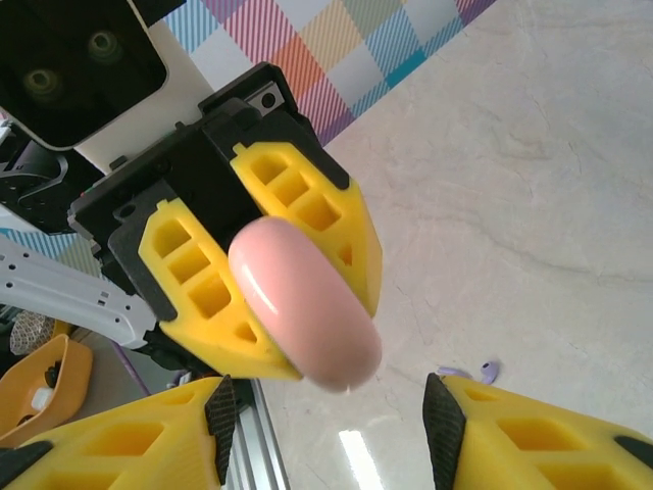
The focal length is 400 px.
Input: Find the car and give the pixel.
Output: No car in view, so I can't say.
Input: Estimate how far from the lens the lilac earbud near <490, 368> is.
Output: 38.6 cm from the camera.
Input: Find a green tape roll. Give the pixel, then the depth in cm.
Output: There isn't a green tape roll in this view.
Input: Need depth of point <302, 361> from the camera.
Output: About 8.8 cm from the camera.
